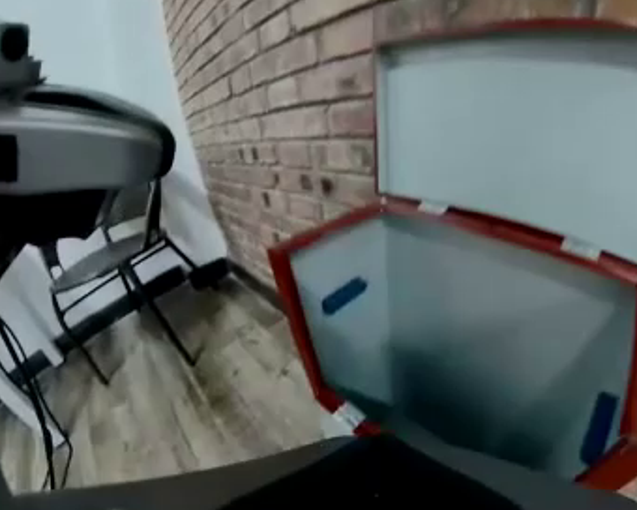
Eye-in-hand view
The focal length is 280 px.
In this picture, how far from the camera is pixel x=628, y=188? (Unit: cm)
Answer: About 16.1 centimetres from the camera.
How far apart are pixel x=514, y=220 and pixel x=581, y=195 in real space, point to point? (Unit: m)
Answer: Close to 0.071 metres.
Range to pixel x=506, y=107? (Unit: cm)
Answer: About 24.0 centimetres.
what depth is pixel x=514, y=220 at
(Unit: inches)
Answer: Close to 9.6 inches.
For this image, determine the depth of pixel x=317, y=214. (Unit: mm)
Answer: Estimated at 616 millimetres.
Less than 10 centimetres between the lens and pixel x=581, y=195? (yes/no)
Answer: no
